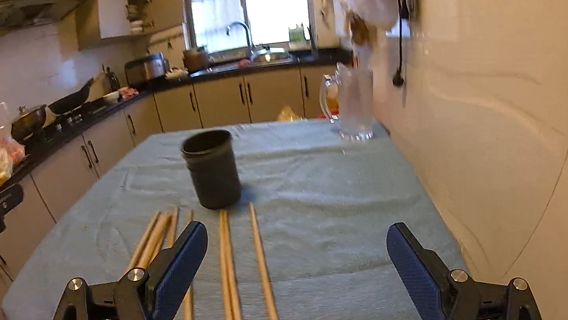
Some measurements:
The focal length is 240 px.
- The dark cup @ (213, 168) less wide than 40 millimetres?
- no
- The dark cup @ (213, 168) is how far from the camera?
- 0.324 metres
